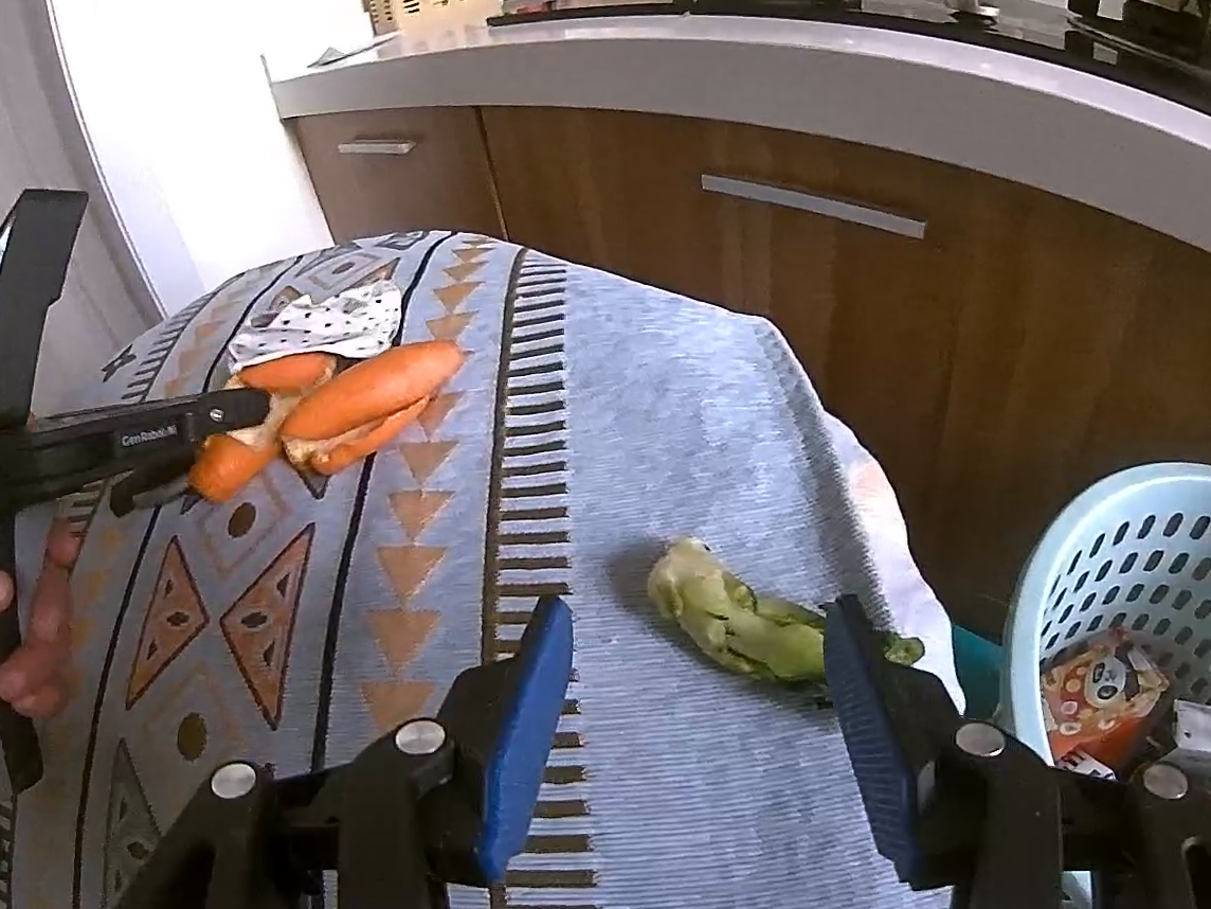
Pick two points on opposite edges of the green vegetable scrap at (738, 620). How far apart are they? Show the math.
Actual span ≈ 2.3 cm
Endpoints: (715, 660), (756, 592)
Span in the image = √((756 - 715)² + (660 - 592)²) = 79 px
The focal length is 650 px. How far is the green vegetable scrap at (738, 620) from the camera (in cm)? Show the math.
Distance from the camera = focal length × actual span / span in the image = 650 × 2.3 / 79 = 18.9 cm
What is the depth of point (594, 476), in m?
0.239
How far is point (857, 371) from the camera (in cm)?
42.7
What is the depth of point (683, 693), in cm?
18.4
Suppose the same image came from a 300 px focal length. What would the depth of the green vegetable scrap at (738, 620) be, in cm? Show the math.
Distance from the camera = focal length × actual span / span in the image = 300 × 2.3 / 79 = 8.7 cm
